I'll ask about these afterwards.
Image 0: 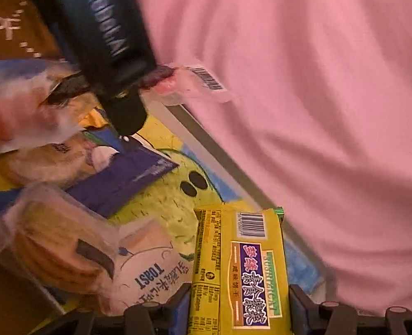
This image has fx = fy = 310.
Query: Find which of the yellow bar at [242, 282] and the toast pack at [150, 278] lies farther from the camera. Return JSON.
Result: {"answer": "toast pack"}
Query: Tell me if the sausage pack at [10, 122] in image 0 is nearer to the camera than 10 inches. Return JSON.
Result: {"answer": true}
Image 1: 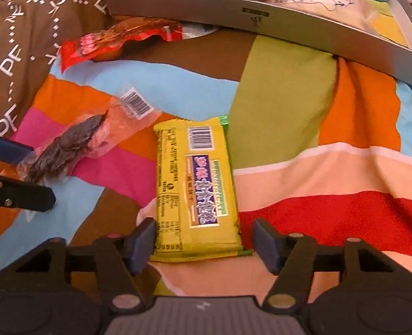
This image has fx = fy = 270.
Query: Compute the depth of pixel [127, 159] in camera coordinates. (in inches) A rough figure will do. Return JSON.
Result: {"answer_in": 8}
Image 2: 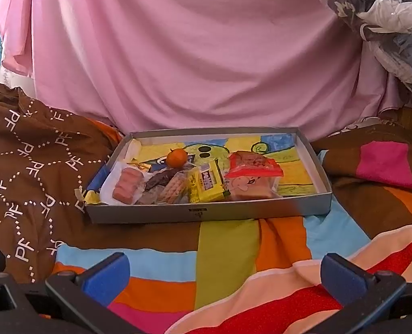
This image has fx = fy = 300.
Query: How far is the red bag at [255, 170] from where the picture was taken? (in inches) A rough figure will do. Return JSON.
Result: {"answer_in": 16}
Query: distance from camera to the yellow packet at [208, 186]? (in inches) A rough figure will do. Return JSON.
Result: {"answer_in": 16}
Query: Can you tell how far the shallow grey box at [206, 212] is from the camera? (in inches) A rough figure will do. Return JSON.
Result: {"answer_in": 15}
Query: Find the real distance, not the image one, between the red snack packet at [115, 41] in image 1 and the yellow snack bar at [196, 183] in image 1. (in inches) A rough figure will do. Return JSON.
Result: {"answer_in": 6}
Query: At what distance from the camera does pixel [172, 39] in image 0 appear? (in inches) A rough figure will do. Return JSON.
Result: {"answer_in": 14}
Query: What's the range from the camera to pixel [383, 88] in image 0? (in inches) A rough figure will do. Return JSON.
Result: {"answer_in": 13}
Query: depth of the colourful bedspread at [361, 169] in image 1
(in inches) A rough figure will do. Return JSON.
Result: {"answer_in": 7}
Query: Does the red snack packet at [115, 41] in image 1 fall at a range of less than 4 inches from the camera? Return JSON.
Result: {"answer": false}
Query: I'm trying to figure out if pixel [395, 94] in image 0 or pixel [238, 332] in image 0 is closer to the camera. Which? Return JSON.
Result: {"answer": "pixel [238, 332] in image 0"}
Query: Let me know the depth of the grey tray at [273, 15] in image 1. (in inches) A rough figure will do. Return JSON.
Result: {"answer_in": 8}
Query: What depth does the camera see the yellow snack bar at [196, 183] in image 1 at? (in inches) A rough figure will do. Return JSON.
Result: {"answer_in": 7}
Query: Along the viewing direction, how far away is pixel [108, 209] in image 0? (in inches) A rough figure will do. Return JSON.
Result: {"answer_in": 8}
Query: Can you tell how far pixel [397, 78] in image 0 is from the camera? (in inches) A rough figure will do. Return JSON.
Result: {"answer_in": 13}
